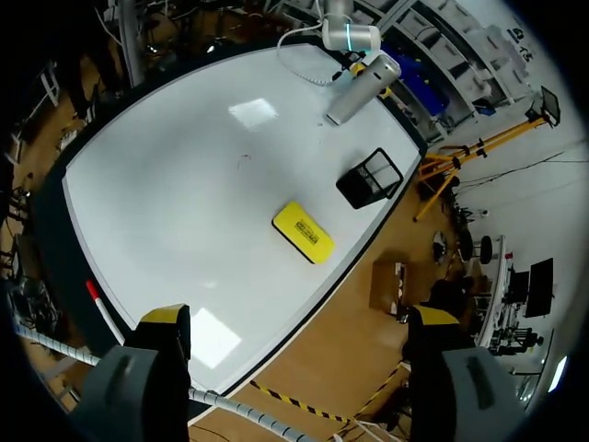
Before I do anything, I need to know how wide the yellow eraser is. [inches] Format: JSON
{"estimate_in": 2}
Give me a length estimate for the yellow eraser. [inches] Format: JSON
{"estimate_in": 4}
Can you tell how far the yellow eraser is from the camera (inches)? Format: JSON
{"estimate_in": 12}
